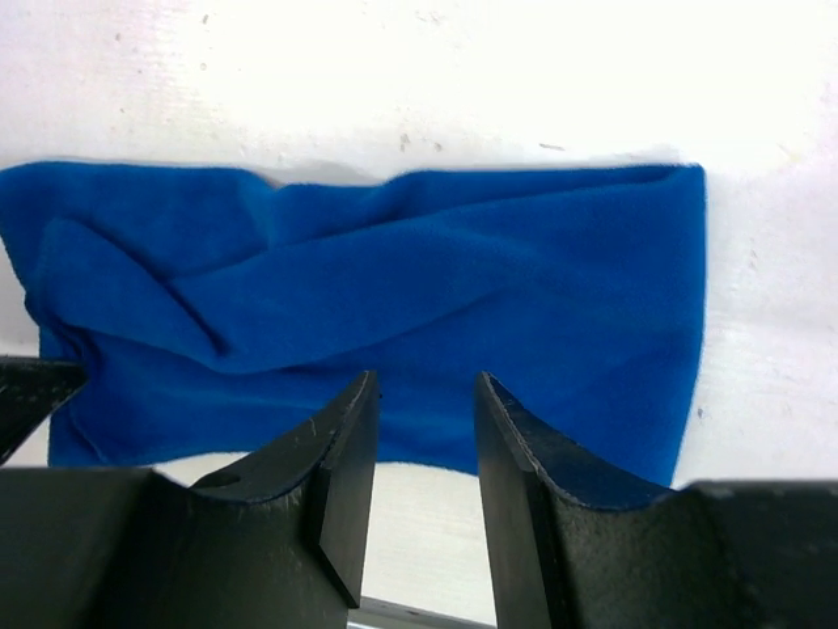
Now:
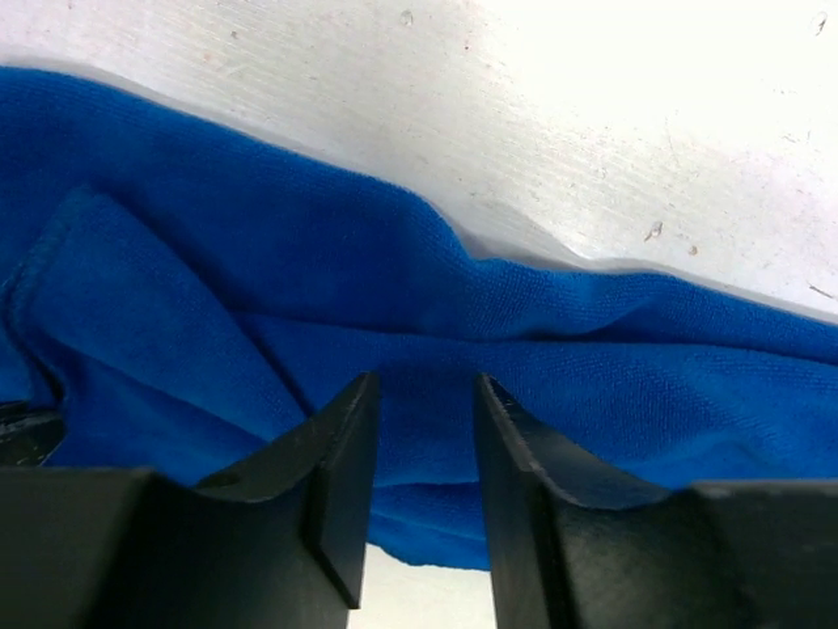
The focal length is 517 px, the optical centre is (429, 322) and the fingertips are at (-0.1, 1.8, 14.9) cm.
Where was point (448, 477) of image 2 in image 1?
[301, 357]
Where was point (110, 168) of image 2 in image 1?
[75, 207]
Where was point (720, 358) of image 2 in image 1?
[470, 212]
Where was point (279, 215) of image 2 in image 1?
[168, 206]
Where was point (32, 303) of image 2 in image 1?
[45, 299]
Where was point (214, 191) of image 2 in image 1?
[130, 203]
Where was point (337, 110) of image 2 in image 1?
[186, 134]
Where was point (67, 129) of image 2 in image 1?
[50, 190]
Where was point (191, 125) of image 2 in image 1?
[110, 167]
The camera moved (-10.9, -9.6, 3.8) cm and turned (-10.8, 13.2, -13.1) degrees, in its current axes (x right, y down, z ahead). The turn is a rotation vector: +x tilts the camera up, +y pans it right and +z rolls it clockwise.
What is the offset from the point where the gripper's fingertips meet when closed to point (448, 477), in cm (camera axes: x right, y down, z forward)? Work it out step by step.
Match in image 1: (301, 357)
Lens distortion: small
With the camera's turn undone = (301, 357) rotated by (10.8, -13.2, 13.1) degrees = (169, 211)
Shift in x = 169 - 448 = -279 px
Pixels from centre = 169 - 429 = -260 px
Depth = (focal length × move right - pixels from centre × move ahead) / shift = (517 × (-10.9) - (-260) × 3.8) / (-279) = (-5635.3 - (-988)) / (-279) = -4647.3 / (-279) = 16.7 cm
Right of the camera = (x - centre x) × depth / focal length = (448 - 429) × 16.7 / 517 = 0.6 cm
Down from the camera = (y - centre y) × depth / focal length = (477 - 322) × 16.7 / 517 = 5.0 cm
Offset = (right, down, depth) - fingertips = (0.6, 5.0, 16.7) - (-0.1, 1.8, 14.9) = (0.7, 3.2, 1.8) cm
Between the fingers? no
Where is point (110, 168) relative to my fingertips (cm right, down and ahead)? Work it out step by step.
Match in image 1: (75, 207)
Lens distortion: small
With the camera's turn undone = (75, 207) rotated by (10.8, -13.2, 13.1) degrees = (-120, -64)
Shift in y = -64 - 168 = -232 px
Pixels from centre = -64 - 322 = -386 px
Depth = (focal length × move down - pixels from centre × move ahead) / shift = (517 × (-9.6) - (-386) × 3.8) / (-232) = (-4963.2 - (-1466.8)) / (-232) = -3496.4 / (-232) = 15.1 cm
Right of the camera = (x - centre x) × depth / focal length = (110 - 429) × 15.1 / 517 = -9.3 cm
Down from the camera = (y - centre y) × depth / focal length = (168 - 322) × 15.1 / 517 = -4.5 cm
Offset = (right, down, depth) - fingertips = (-9.3, -4.5, 15.1) - (-0.1, 1.8, 14.9) = (-9.2, -6.3, 0.2) cm
Between the fingers? no
